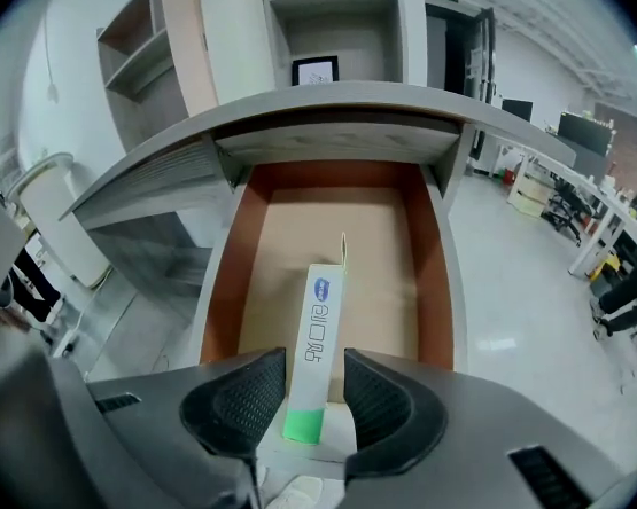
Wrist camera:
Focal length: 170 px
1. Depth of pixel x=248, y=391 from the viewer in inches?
2.5
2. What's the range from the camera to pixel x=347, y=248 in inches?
7.2
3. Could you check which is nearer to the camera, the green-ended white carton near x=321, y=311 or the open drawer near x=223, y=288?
green-ended white carton
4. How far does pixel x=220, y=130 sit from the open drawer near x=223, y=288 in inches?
5.6
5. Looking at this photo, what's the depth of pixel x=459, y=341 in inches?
3.4
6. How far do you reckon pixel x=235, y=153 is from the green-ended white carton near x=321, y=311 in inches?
6.4
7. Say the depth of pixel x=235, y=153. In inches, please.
5.8
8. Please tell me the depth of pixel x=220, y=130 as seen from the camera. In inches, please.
4.9
